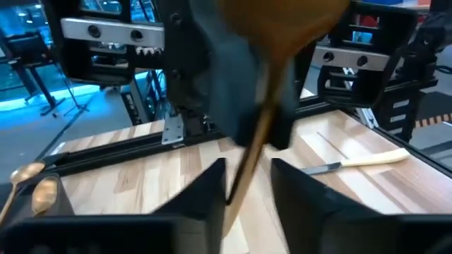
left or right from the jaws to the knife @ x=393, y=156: Right
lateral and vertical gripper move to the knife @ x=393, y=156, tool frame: Right 27.2 cm / down 12.1 cm
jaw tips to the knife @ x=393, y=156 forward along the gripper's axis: 25.4 cm
